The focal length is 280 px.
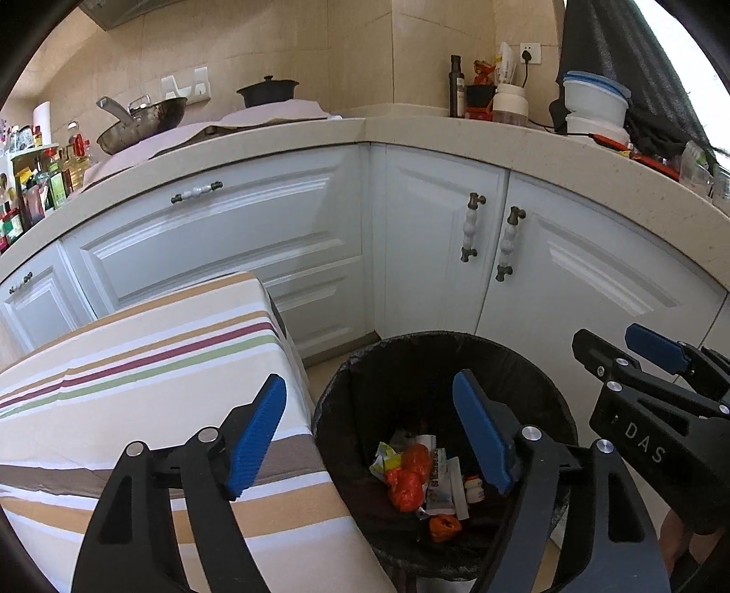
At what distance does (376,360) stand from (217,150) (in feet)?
1.656

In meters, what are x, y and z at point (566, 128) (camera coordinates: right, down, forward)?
(0.535, -0.482, 0.500)

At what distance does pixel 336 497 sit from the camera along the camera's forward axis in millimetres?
131

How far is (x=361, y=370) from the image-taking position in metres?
0.307

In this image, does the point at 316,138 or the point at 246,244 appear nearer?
the point at 316,138

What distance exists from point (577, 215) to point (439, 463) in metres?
0.361

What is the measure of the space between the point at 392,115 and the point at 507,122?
333 millimetres

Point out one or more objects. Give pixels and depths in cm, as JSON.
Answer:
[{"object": "speckled beige countertop", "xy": [320, 132], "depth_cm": 52.1}, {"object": "round black-lined trash bin", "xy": [438, 347], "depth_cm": 33.6}, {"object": "striped cloth-covered table", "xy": [137, 388], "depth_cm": 18.2}, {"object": "red bag", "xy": [406, 479], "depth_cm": 29.9}]

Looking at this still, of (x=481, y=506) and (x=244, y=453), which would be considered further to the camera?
(x=481, y=506)

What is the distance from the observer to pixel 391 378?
0.336 meters

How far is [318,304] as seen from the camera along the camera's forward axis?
806 mm

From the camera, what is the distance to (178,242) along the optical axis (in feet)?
1.672

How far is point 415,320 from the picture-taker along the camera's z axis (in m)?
0.699

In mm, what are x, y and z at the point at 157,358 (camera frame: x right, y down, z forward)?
(-207, 51, 213)

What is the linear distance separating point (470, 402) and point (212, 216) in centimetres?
62.2

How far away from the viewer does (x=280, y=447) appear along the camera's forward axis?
15.5cm

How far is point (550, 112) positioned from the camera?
542mm

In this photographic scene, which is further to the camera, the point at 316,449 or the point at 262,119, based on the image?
the point at 262,119
